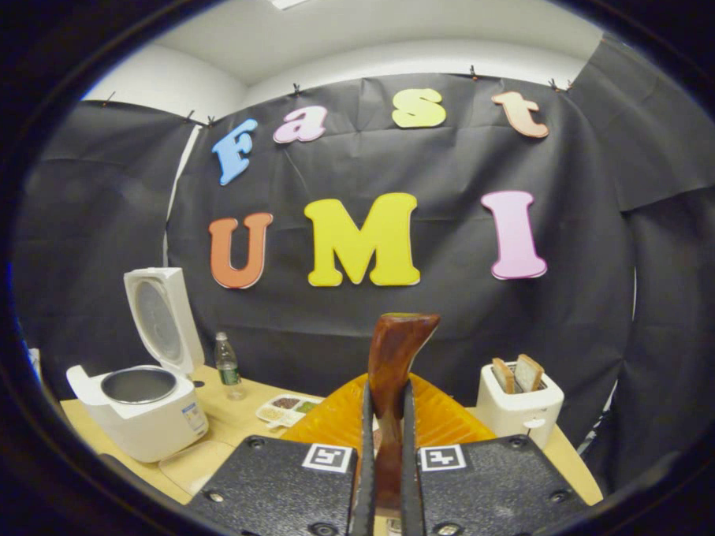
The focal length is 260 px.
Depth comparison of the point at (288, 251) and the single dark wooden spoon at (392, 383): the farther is the point at (288, 251).
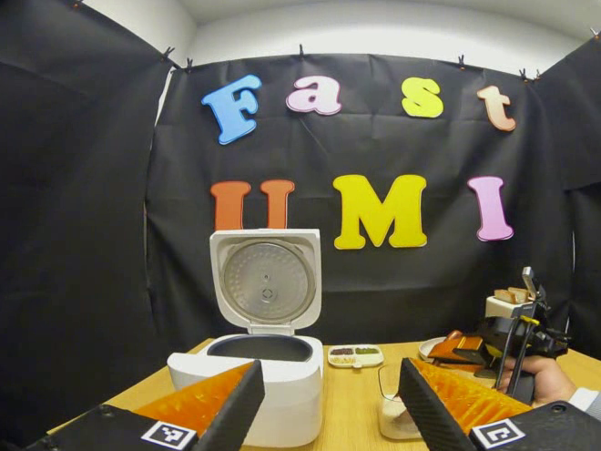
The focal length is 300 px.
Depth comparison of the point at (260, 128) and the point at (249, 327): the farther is the point at (260, 128).
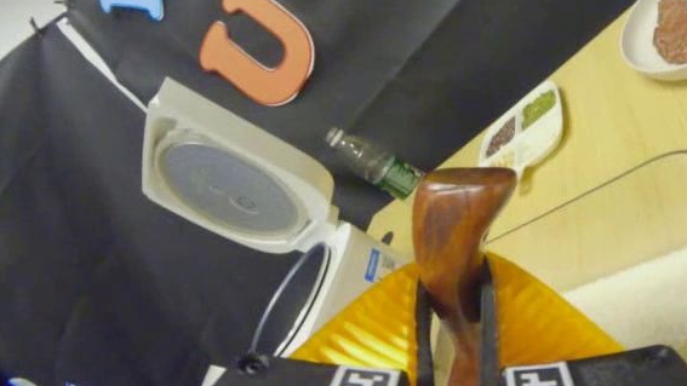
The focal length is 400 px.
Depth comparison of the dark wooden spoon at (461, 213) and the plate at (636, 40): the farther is the plate.
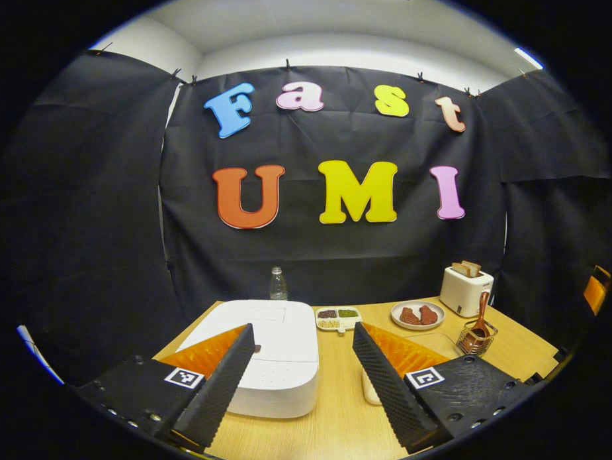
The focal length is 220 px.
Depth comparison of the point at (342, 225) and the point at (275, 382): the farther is the point at (342, 225).
